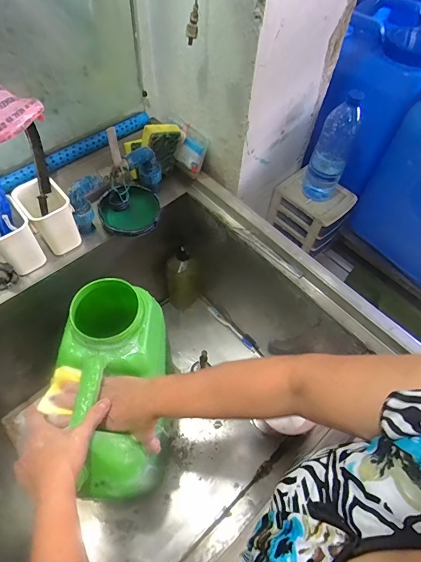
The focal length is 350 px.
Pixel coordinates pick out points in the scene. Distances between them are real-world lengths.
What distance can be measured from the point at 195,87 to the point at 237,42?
0.146 metres

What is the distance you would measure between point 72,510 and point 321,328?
491mm

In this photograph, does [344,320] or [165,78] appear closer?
[344,320]

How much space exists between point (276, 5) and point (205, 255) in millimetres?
507

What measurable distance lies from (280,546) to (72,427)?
31.1 cm

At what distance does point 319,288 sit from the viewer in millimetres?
635

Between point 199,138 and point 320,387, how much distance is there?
0.546 metres

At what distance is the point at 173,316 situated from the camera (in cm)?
105.9

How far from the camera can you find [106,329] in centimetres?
67.4

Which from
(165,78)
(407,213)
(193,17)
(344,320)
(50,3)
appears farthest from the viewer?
(50,3)

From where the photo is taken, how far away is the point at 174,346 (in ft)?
3.377

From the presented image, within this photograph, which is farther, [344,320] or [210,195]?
[210,195]

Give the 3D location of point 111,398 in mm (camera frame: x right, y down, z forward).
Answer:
(-143, 170, 501)

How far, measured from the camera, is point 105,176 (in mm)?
624

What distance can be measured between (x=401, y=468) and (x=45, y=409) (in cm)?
47.7

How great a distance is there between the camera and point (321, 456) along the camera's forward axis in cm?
31.1

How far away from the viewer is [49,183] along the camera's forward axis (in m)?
0.607

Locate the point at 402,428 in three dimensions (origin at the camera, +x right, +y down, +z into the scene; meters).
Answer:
(0.139, 0.107, 0.251)

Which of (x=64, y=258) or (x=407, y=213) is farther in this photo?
(x=407, y=213)

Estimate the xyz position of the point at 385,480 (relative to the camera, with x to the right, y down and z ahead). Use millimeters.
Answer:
(120, 136, 237)

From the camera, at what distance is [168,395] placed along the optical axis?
45.8cm

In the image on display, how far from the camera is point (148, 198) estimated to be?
2.415 ft

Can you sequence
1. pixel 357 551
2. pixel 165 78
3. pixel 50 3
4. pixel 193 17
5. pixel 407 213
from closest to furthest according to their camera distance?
pixel 357 551
pixel 193 17
pixel 165 78
pixel 407 213
pixel 50 3
